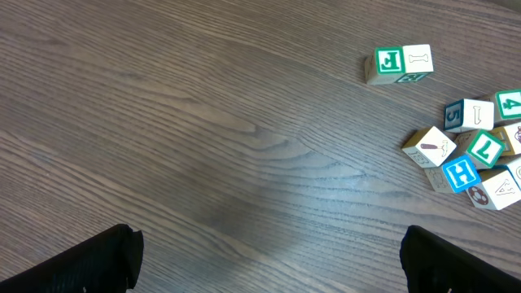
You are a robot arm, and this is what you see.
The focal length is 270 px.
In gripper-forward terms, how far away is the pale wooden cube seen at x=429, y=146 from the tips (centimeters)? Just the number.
16.8
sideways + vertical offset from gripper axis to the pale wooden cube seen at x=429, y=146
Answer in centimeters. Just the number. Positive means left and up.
-17.0, -4.4
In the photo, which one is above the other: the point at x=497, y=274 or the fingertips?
the fingertips
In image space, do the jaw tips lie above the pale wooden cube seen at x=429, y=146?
no
